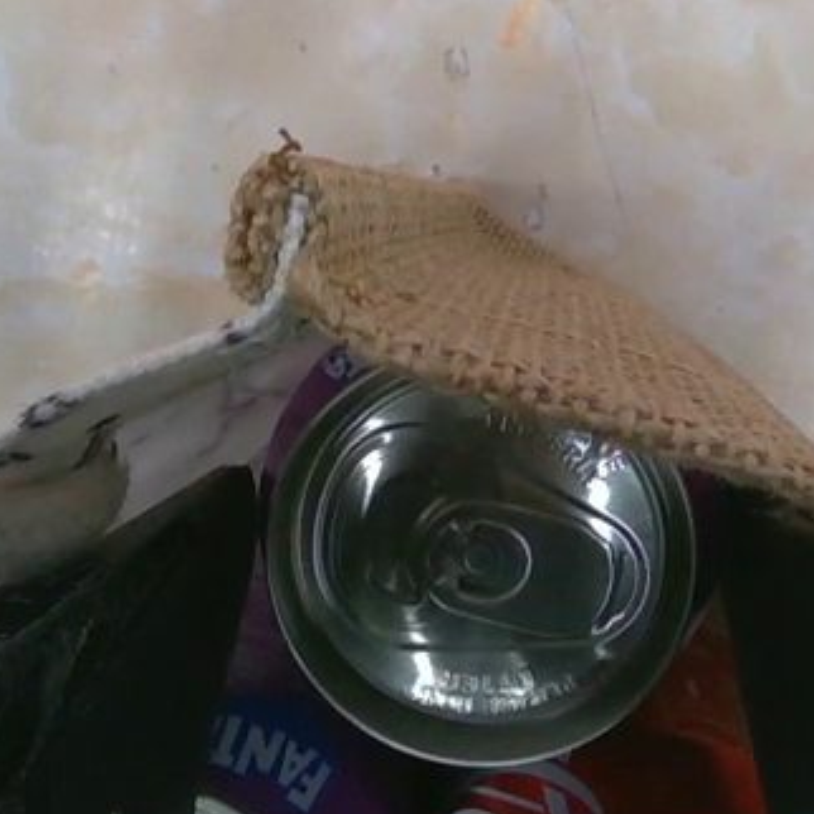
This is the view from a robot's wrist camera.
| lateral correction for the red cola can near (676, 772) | right |
